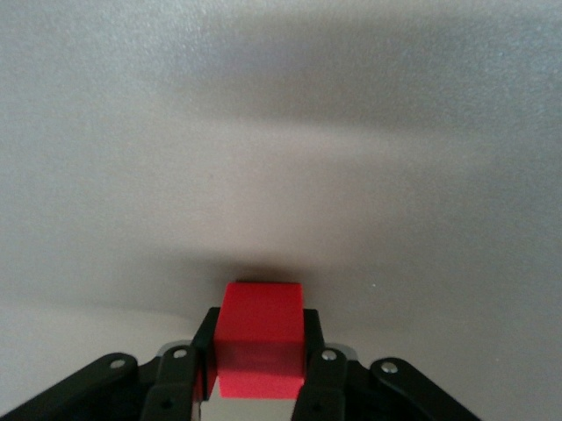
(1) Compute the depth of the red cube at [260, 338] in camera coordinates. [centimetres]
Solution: approximately 13.1 cm
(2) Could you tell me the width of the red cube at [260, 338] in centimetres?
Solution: approximately 3.5 cm
